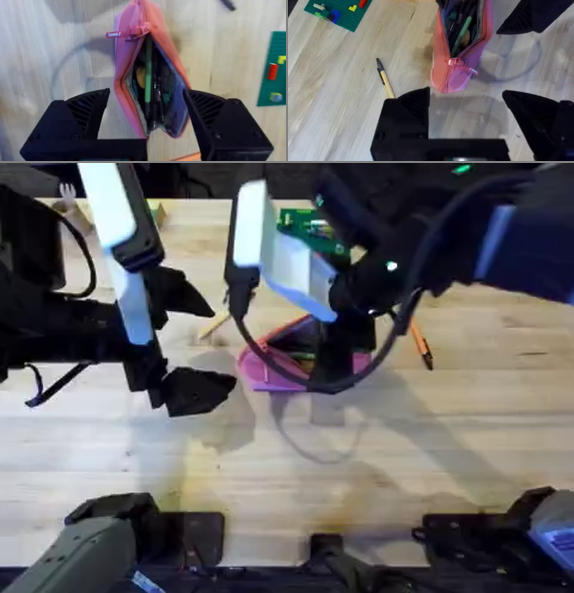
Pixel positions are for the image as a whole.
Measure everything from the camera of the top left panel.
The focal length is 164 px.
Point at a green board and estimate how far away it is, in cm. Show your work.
Position in the image: (271, 48)
Opposite edges: (271, 36), (271, 105)
Size in pixels = 105 − 36 = 69 px
Real size ≈ 15.1 cm
Distance = focal length × real size / size in pixels = 164 × 15.1 / 69 = 35.9 cm
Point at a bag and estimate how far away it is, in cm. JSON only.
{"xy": [147, 76], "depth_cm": 26.4}
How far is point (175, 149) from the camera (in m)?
0.362
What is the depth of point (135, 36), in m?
0.197
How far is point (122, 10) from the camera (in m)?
0.273
